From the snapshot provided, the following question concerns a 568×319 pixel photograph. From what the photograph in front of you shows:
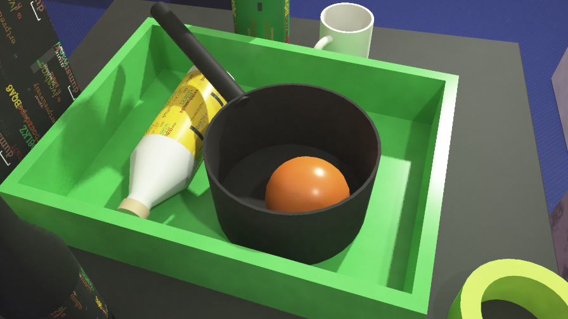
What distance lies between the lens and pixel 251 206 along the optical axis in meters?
0.417

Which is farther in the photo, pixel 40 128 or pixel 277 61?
pixel 277 61

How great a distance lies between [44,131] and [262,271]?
0.304m

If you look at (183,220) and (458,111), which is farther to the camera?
(458,111)

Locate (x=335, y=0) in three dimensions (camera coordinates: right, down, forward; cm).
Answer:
(21.9, -68.3, 209.5)

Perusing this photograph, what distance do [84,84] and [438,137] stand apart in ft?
1.546

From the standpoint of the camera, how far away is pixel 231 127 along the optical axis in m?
0.523

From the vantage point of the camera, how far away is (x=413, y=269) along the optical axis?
42.0cm

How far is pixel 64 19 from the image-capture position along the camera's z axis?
2.008 m

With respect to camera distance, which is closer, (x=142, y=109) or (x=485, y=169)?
(x=485, y=169)

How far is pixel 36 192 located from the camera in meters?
0.457

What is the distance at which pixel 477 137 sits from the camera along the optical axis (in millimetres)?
603

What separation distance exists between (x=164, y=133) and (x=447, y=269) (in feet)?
1.048

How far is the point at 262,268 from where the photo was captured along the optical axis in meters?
0.407

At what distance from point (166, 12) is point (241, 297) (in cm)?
33.1

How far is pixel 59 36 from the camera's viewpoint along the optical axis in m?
1.933

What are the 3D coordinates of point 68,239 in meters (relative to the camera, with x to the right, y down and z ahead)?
(-0.217, 0.081, 0.493)
